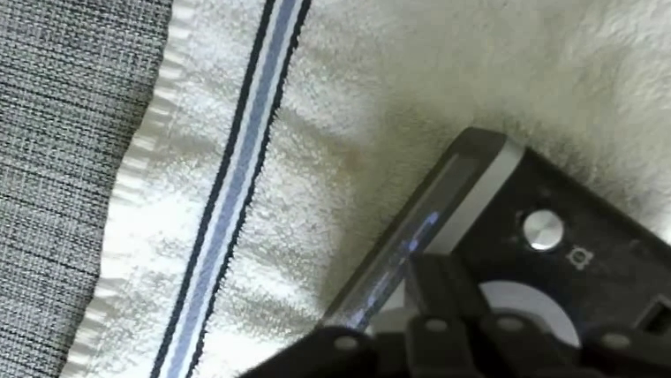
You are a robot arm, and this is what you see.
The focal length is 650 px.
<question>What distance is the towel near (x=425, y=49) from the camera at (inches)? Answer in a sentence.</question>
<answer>The towel near (x=425, y=49) has a depth from the camera of 9.4 inches.</answer>
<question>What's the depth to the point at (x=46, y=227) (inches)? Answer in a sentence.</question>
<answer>The camera depth at the point at (x=46, y=227) is 10.5 inches.</answer>
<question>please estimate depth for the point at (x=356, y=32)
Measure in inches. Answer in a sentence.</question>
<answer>From the lens, the point at (x=356, y=32) is about 9.6 inches away.</answer>
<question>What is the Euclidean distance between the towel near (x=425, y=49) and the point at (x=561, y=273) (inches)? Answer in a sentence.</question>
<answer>The distance from the towel near (x=425, y=49) to the point at (x=561, y=273) is 4.1 inches.</answer>
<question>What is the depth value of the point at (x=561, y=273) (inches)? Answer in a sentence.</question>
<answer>Looking through the camera, the point at (x=561, y=273) is about 6.7 inches away.</answer>
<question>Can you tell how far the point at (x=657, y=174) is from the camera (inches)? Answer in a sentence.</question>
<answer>The range from the camera to the point at (x=657, y=174) is 8.8 inches.</answer>
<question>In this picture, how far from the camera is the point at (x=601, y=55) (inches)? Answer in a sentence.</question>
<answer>The estimated depth of the point at (x=601, y=55) from the camera is 9.0 inches.</answer>
